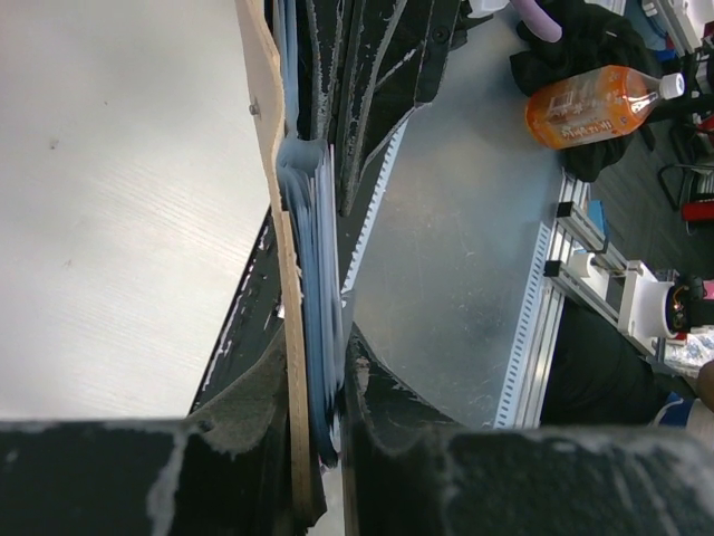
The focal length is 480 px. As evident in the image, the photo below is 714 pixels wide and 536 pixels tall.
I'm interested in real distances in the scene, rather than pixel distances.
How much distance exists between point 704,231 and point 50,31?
4884mm

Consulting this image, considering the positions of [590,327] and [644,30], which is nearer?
[590,327]

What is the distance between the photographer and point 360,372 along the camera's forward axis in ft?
0.326

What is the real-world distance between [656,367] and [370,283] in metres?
0.795

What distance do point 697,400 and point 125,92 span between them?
3.651 feet

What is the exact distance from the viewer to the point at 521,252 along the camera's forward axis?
783 millimetres

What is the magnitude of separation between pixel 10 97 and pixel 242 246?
8.58 inches

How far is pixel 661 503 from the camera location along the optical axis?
0.032m

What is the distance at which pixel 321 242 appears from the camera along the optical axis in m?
0.097

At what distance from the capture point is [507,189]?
2.494 feet

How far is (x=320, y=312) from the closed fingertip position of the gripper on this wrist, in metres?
0.054

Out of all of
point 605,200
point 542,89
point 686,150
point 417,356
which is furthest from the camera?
point 686,150

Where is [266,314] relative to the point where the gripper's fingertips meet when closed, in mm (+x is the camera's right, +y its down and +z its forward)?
(-80, 27, 330)

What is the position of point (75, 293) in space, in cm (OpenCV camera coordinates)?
(-22.2, 2.0, 36.6)

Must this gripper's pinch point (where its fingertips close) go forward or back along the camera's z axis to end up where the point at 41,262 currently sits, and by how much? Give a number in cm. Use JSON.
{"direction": "forward", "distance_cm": 20.2}

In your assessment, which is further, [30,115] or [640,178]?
[640,178]

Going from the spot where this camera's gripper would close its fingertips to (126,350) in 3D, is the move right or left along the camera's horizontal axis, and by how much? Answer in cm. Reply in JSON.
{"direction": "left", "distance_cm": 18.1}

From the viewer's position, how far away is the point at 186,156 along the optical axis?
42.7 cm

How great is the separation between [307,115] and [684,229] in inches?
180.45

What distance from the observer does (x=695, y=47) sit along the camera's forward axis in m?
1.279

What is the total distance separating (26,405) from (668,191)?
4.260 meters

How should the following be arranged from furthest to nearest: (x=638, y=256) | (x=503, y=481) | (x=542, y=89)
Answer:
1. (x=638, y=256)
2. (x=542, y=89)
3. (x=503, y=481)

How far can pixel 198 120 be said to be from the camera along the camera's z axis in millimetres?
434

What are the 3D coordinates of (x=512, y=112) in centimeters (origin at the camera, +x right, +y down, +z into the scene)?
(24.3, -24.4, 77.3)

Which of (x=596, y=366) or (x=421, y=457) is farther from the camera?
(x=596, y=366)

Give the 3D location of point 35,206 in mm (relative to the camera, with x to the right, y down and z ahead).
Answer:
(-244, -47, 348)

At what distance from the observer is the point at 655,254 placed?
348.5cm
